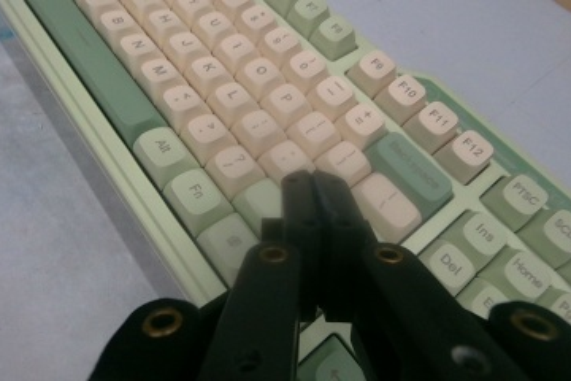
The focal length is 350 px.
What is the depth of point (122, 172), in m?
0.13
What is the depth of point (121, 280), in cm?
13.3
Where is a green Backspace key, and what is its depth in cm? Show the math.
Location: (408, 169)
Edges: (379, 140), (442, 205)
Span in the image = √((442 - 379)² + (205 - 140)²) = 91 px
Actual span ≈ 3.6 cm
Distance from the camera = focal length · actual span / span in the image = 350 · 3.6 / 91 = 13.8 cm
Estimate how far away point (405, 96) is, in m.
0.15
